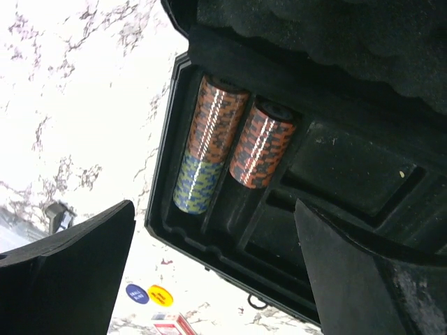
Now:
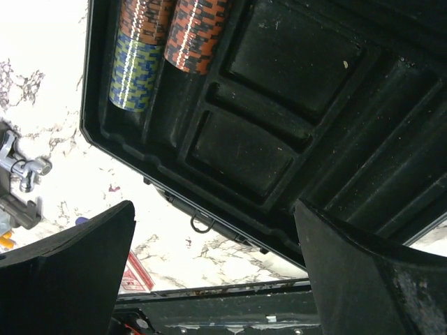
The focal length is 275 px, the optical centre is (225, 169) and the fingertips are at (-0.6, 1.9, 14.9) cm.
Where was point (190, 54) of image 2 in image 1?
[257, 175]
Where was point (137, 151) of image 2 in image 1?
[199, 244]
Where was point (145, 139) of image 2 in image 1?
[205, 230]
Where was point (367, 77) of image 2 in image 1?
[425, 189]
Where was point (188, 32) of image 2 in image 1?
[257, 160]
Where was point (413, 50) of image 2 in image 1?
out of view
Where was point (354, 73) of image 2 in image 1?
[416, 186]
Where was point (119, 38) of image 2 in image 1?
[187, 158]
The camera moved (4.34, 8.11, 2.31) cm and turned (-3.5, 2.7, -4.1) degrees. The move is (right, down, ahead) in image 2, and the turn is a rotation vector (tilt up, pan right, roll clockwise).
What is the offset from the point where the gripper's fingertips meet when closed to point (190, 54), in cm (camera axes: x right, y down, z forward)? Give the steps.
Same point in image 1: (257, 175)
Lens distortion: small
Corrected for the turn = (257, 175) rotated by (3.5, -2.7, 4.1) degrees = (244, 160)
Shift in y = 160 - 54 = 106 px
Pixels from centre = 160 - 169 = -9 px
Depth = (focal length * move down - pixels from centre * move ahead) / shift = (275 * 8.11 - (-9) * 2.31) / 106 = (2230.25 - (-20.79)) / 106 = 2251.04 / 106 = 21.2 cm
Right of the camera = (x - centre x) * depth / focal length = (190 - 225) * 21.2 / 275 = -2.7 cm
Down from the camera = (y - centre y) * depth / focal length = (54 - 169) * 21.2 / 275 = -8.9 cm
Offset = (right, down, depth) - fingertips = (-2.7, -8.9, 21.2) - (-0.6, 1.9, 14.9) = (-2.1, -10.8, 6.3) cm
Is that point where the fingertips would close? no
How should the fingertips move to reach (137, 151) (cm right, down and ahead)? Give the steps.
Same point in image 1: (199, 244)
Lens distortion: small
Corrected for the turn = (199, 244) rotated by (3.5, -2.7, 4.1) degrees = (182, 224)
Shift in y = 224 - 151 = 73 px
Pixels from centre = 224 - 169 = 55 px
Depth = (focal length * move down - pixels from centre * move ahead) / shift = (275 * 8.11 - 55 * 2.31) / 73 = (2230.25 - 127.05) / 73 = 2103.2 / 73 = 28.8 cm
Right of the camera = (x - centre x) * depth / focal length = (137 - 225) * 28.8 / 275 = -9.2 cm
Down from the camera = (y - centre y) * depth / focal length = (151 - 169) * 28.8 / 275 = -1.9 cm
Offset = (right, down, depth) - fingertips = (-9.2, -1.9, 28.8) - (-0.6, 1.9, 14.9) = (-8.6, -3.8, 13.9) cm
Is that point where the fingertips would close? no
